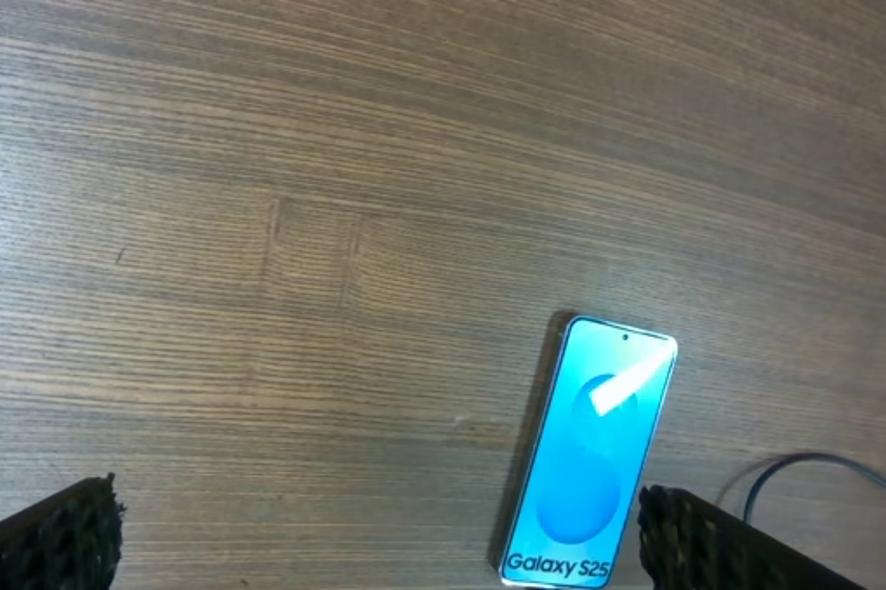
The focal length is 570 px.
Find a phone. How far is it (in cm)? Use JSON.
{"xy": [617, 358], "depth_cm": 29.4}
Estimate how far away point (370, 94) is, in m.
0.251
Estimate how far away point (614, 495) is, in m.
0.306
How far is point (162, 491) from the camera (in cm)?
24.8
